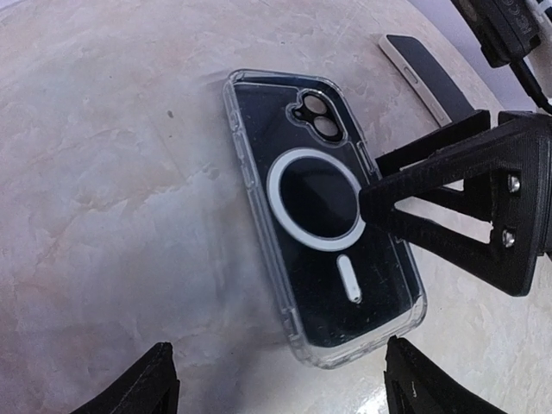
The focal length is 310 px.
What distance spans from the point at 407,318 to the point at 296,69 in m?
0.17

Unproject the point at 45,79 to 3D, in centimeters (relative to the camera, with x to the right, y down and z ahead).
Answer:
(-13.7, -7.6, 13.3)

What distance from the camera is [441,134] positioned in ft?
0.49

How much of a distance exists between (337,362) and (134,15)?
0.25 m

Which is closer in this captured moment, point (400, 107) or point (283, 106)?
point (283, 106)

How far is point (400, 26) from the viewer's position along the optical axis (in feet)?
1.00

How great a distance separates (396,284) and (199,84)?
0.16 metres

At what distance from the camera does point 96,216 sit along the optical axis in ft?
0.39

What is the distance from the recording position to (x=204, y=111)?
0.525 feet

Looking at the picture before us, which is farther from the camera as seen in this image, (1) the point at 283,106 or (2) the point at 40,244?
(1) the point at 283,106

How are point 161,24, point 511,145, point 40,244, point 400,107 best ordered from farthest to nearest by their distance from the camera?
1. point 400,107
2. point 161,24
3. point 40,244
4. point 511,145

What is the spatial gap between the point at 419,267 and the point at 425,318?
3.2cm

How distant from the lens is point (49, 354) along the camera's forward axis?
0.09m

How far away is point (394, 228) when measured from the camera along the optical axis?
121 mm

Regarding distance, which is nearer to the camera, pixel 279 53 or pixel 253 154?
pixel 253 154

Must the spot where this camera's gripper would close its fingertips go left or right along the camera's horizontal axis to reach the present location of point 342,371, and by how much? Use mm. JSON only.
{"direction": "right", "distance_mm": 31}

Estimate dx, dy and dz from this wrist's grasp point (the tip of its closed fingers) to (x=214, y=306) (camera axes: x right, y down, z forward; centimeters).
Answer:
(-2.8, -0.8, 3.0)

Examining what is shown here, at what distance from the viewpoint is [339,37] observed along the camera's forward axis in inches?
9.37

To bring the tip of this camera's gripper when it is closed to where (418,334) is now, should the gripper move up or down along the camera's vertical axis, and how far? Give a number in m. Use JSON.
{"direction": "down", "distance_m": 0.023}

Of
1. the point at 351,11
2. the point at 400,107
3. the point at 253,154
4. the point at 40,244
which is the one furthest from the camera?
the point at 351,11

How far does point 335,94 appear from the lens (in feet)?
0.60

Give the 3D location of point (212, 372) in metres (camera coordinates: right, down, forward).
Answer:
(-0.027, 0.069, 0.113)

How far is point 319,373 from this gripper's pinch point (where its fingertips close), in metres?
0.05

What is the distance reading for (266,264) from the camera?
5.46 inches

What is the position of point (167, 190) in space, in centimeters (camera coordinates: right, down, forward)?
(-5.1, -0.8, 13.7)

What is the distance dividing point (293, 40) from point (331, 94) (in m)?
0.07

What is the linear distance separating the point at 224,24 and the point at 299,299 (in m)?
0.19
